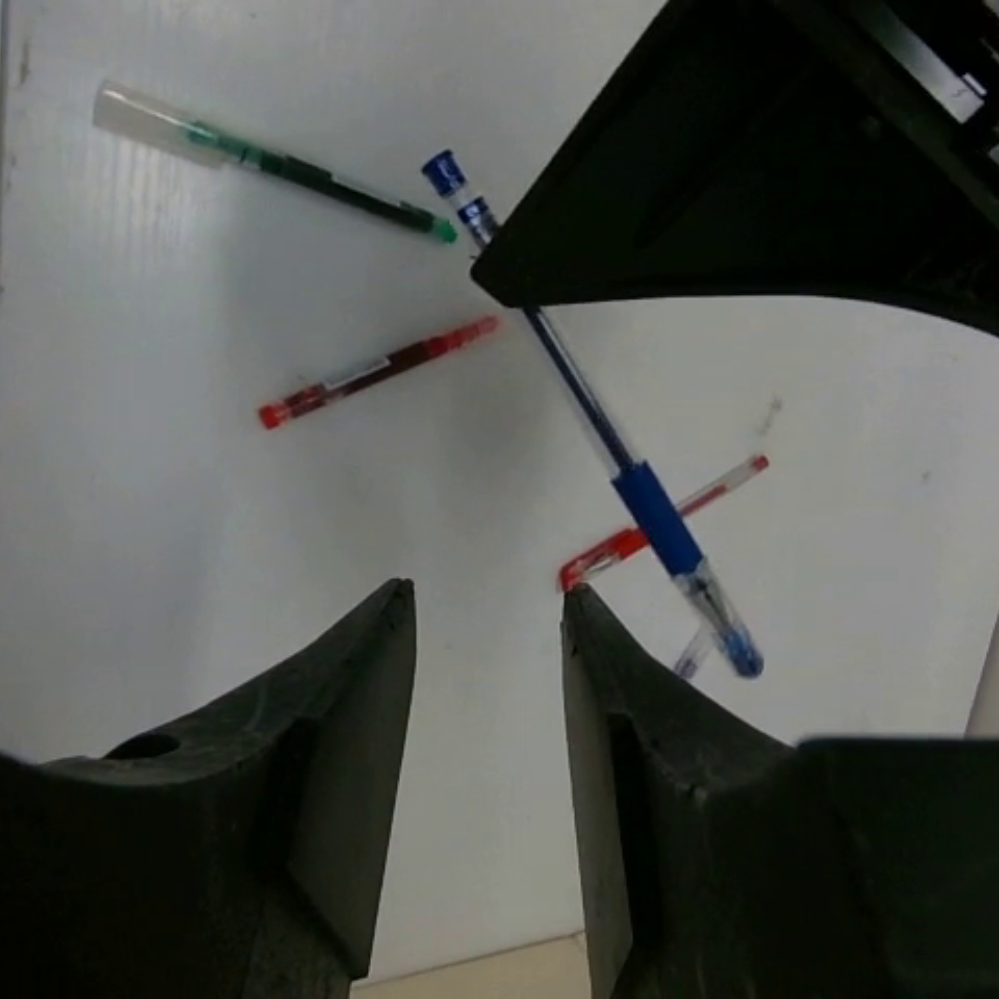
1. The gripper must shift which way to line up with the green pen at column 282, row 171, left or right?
Left.
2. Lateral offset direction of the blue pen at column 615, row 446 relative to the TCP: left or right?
Right.
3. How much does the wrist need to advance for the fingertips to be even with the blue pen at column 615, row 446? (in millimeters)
54 mm.
